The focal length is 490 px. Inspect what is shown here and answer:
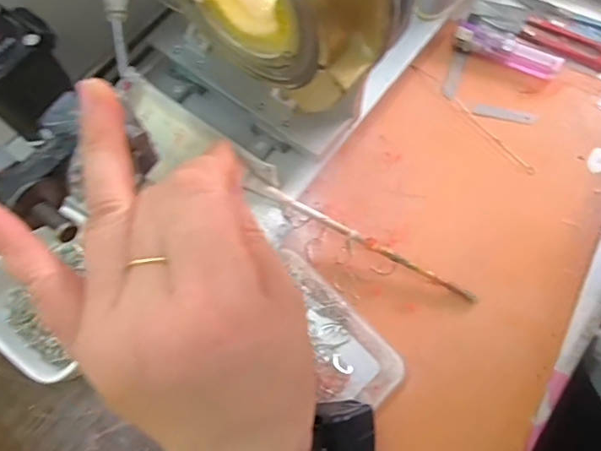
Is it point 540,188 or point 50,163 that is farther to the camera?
point 540,188

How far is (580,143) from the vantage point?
336 mm

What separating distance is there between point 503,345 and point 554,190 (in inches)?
4.35

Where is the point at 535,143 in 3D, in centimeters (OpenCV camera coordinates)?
(16.0, -5.6, 33.8)

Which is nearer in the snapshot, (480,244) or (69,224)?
(69,224)

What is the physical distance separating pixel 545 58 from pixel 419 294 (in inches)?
7.62

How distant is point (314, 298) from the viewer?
298mm

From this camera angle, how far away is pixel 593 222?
31.6 centimetres

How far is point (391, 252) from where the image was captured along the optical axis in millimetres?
297

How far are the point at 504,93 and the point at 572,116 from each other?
4.8cm

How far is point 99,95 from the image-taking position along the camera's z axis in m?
0.169

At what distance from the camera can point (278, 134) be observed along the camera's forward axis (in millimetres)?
308

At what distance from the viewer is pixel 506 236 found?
31.4 cm

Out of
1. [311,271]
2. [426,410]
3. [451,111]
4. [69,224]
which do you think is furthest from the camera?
[451,111]

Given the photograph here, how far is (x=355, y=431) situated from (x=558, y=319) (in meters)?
0.144

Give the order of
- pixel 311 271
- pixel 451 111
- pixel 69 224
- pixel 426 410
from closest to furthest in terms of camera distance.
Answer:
pixel 69 224
pixel 426 410
pixel 311 271
pixel 451 111

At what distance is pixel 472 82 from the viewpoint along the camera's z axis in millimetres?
356

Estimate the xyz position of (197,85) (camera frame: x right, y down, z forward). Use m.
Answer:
(-0.068, -0.092, 0.326)

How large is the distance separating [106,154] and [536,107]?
0.979ft

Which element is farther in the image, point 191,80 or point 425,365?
point 191,80

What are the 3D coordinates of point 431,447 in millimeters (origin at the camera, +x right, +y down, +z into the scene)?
(70, 119, 266)

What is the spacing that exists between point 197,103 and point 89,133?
172mm

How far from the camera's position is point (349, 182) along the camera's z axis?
32.8 centimetres
